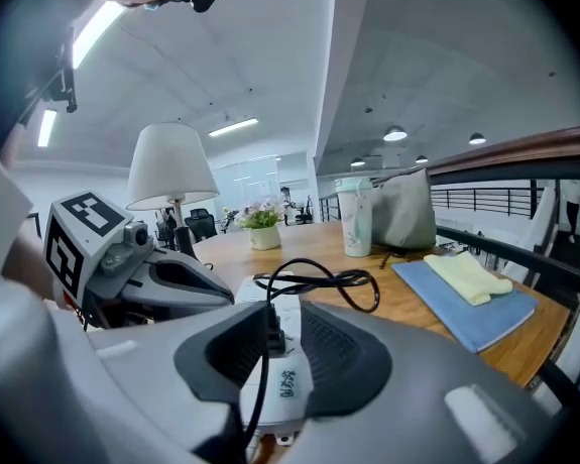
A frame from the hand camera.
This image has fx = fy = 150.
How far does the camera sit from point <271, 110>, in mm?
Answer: 3425 mm
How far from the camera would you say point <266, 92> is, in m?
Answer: 2.742 m
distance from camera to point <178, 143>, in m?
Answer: 0.226 m
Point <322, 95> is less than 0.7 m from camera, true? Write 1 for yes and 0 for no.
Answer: 0
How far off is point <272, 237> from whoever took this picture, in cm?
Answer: 53.7 cm
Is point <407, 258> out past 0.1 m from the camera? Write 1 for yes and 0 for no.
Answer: 1
